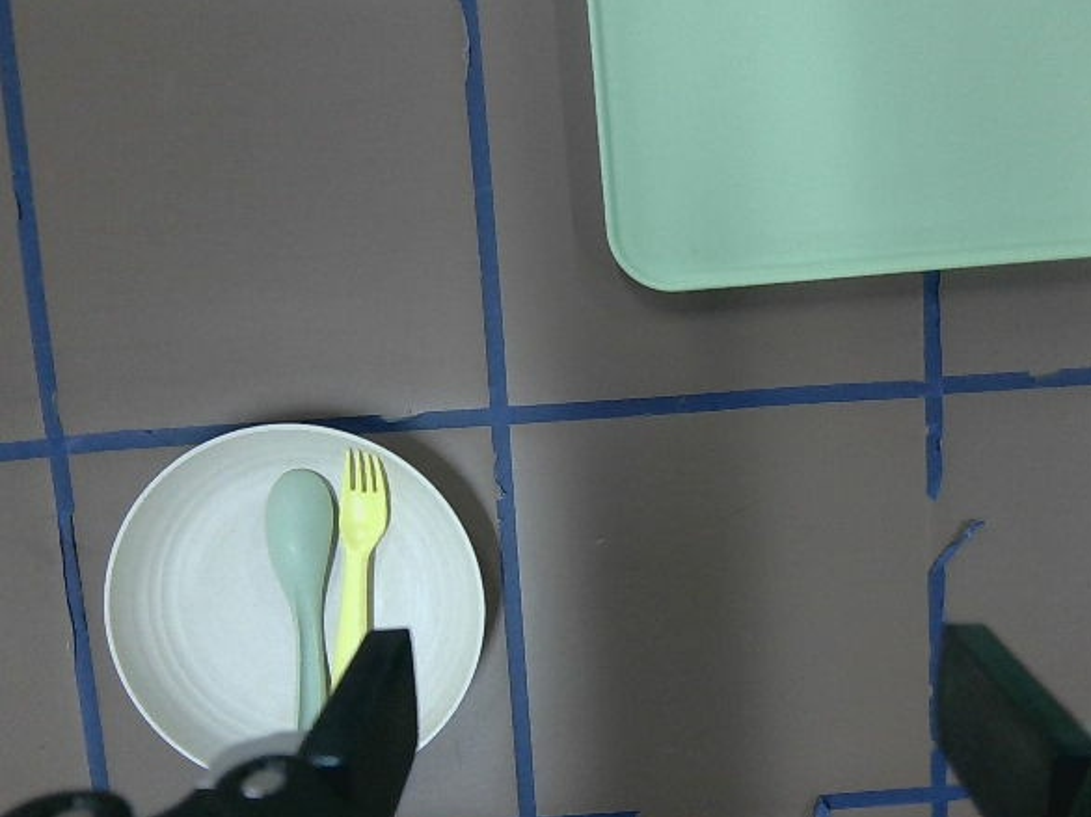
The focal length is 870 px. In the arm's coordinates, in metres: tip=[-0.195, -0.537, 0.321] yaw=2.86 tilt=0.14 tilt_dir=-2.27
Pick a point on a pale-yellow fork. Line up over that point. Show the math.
Pale-yellow fork: at (352, 572)
Spot straight below the gripper: (614, 462)
Gap right in the image ≈ -0.144 m
Gap up in the image ≈ -0.058 m
Image right, in the arm's axes = (cos(yaw), sin(yaw)) = (cos(2.86), sin(2.86)) = (-0.961, 0.278)
Image up, in the arm's axes = (-sin(yaw), cos(yaw)) = (-0.278, -0.961)
Move = gap right × image right + gap up × image up = -0.144 × (-0.961, 0.278) + (-0.058) × (-0.278, -0.961) = (0.155, 0.016) m
New position = tip + move = (-0.195, -0.537) + (0.155, 0.016) = (-0.040, -0.521) m
Length of the move = √(0.155² + 0.016²) = 0.156 m
Lined up before moving (within 0.02 m)? 0.156 ≥ 0.02, so no
